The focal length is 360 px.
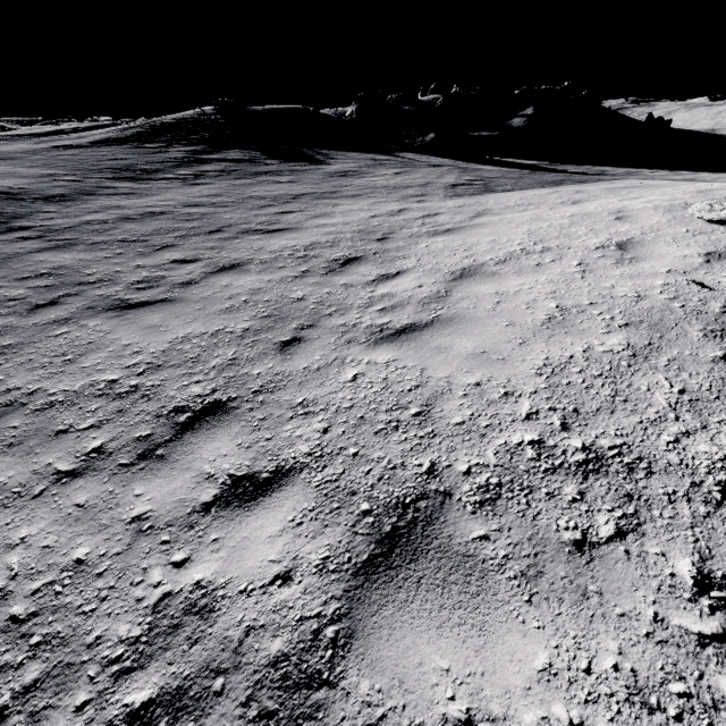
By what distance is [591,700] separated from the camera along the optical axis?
1.48 m

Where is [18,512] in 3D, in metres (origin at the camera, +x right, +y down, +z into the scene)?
(-2.47, 1.07, 2.60)

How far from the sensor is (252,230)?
8703 millimetres

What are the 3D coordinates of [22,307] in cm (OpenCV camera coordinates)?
(-505, -81, 538)

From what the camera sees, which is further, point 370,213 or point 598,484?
point 370,213

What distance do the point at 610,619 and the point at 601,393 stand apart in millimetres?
1704

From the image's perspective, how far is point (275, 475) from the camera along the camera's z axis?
274 cm

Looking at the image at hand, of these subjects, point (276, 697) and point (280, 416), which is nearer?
point (276, 697)

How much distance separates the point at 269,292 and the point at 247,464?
3329 mm

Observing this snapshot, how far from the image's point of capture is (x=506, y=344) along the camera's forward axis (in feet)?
11.9

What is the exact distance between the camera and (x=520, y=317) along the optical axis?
401 centimetres

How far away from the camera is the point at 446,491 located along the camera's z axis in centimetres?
240

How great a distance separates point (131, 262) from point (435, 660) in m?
7.80

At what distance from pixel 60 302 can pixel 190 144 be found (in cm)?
1874

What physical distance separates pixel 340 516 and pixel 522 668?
1.19 m

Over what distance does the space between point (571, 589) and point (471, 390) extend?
1.62 metres

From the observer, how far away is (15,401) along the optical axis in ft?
12.0

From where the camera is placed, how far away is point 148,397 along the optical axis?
362 centimetres

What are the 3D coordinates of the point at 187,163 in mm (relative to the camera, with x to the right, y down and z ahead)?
(-7883, -8955, 16328)

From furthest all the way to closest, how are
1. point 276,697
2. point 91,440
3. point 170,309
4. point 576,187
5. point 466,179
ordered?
point 466,179
point 576,187
point 170,309
point 91,440
point 276,697

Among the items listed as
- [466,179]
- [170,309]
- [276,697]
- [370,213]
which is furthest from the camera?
[466,179]

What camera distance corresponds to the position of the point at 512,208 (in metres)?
8.67

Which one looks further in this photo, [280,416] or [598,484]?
[280,416]
